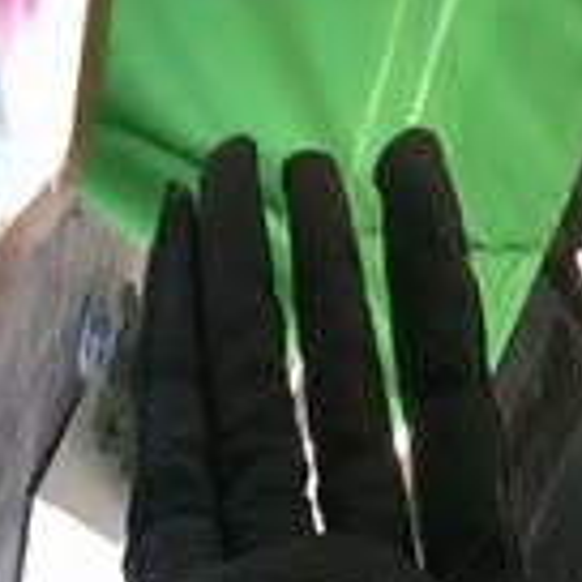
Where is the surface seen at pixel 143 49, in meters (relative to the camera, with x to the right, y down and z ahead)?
(-0.412, -0.382, 1.415)

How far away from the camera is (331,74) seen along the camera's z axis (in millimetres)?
1344

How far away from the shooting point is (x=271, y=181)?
1.436 meters

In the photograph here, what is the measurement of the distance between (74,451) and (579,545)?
3035 mm

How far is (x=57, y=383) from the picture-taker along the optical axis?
3.178 meters

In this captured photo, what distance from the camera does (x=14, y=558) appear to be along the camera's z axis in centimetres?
300.8

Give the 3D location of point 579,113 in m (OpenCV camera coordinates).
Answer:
(0.785, -0.272, 1.258)

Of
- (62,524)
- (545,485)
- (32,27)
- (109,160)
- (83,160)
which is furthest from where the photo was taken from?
(62,524)

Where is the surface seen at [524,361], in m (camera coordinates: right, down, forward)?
(1.158, 0.196, 2.301)

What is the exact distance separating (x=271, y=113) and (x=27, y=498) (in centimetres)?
249.4

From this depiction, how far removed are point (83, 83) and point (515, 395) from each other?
232.6cm

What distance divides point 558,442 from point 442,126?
123.8cm

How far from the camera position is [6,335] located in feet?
7.593

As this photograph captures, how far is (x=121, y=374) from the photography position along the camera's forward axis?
3.307 m

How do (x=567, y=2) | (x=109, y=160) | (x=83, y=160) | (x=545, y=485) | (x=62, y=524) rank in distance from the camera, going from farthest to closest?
(x=62, y=524) → (x=545, y=485) → (x=109, y=160) → (x=567, y=2) → (x=83, y=160)

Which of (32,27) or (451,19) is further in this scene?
(451,19)

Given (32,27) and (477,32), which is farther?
(477,32)

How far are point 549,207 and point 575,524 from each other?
0.996 metres

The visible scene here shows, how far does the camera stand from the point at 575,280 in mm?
2101

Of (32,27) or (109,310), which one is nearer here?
(32,27)

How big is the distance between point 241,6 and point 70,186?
961 millimetres

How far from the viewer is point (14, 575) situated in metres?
3.066

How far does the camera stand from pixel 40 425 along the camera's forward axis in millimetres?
2992
